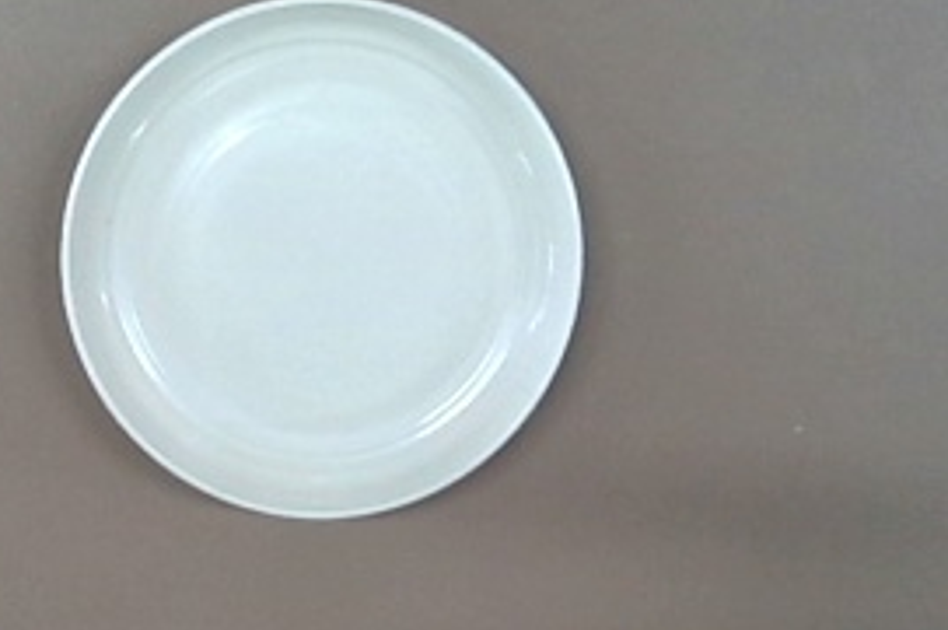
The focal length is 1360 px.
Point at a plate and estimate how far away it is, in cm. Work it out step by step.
Location: (320, 257)
Opposite edges: (61, 257), (578, 257)
Size in pixels = 578 − 61 = 517 px
Actual size ≈ 19.8 cm
Depth = focal length × actual size ÷ size in pixels = 1360 × 19.8 ÷ 517 = 52.1 cm
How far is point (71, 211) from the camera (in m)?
0.512
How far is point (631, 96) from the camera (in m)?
0.525
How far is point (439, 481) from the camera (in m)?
0.540
